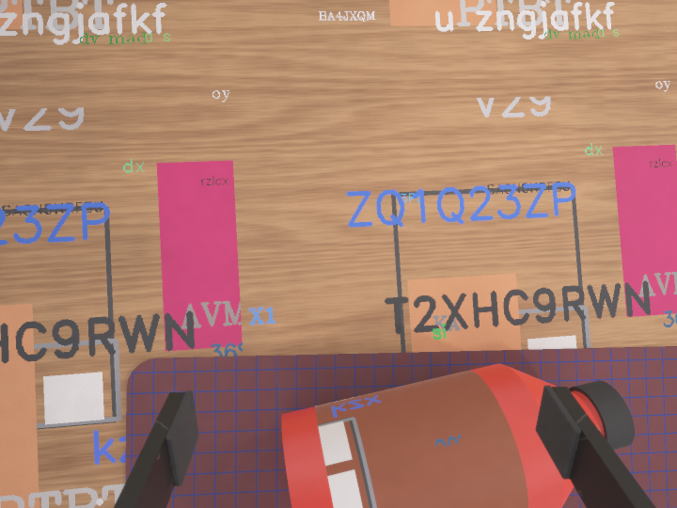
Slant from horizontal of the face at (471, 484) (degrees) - 4°
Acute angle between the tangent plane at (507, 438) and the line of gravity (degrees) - 66°
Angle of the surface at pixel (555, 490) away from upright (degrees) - 73°
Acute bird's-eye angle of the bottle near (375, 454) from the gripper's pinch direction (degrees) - 11°
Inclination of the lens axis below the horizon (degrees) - 84°
